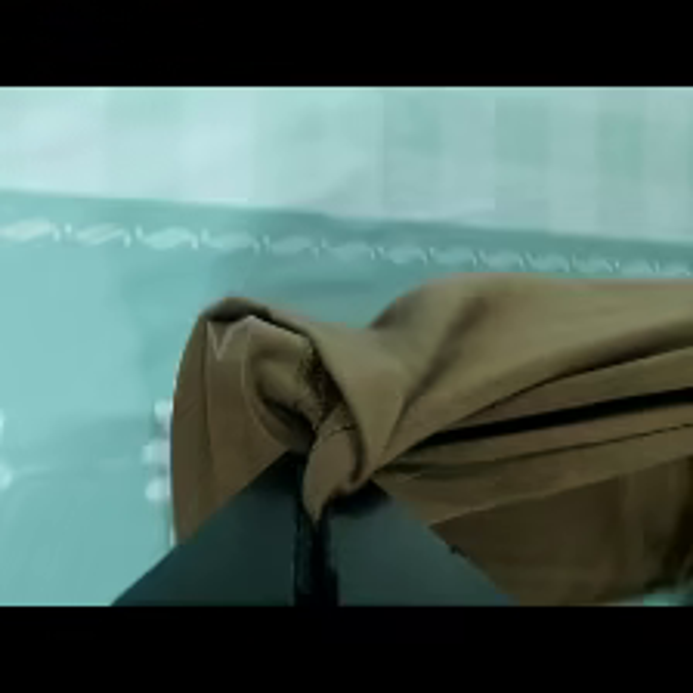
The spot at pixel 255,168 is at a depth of 0.412 m.
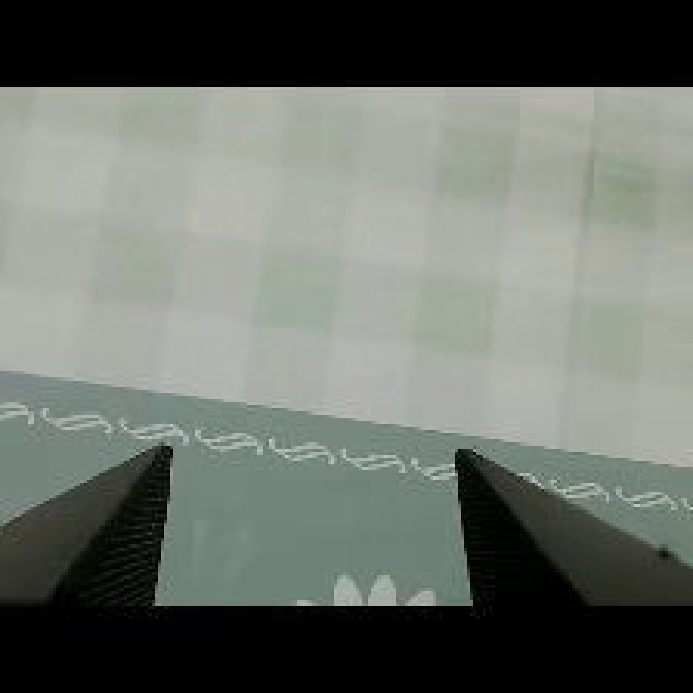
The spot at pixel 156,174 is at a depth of 0.362 m.
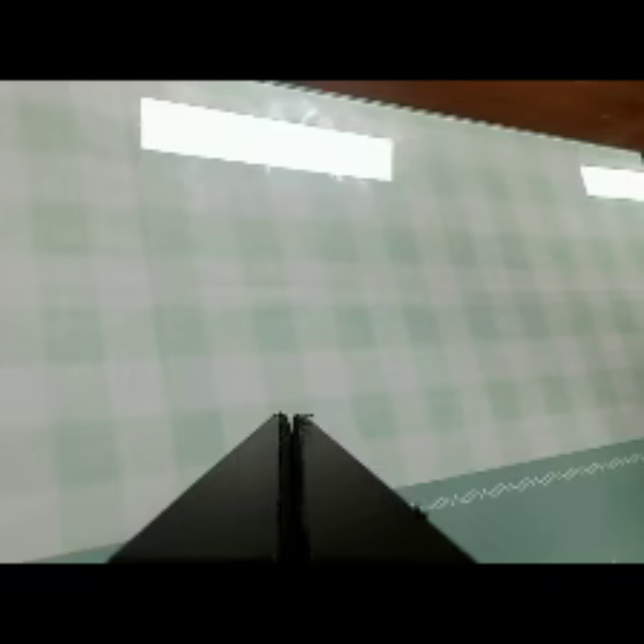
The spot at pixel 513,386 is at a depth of 0.665 m.
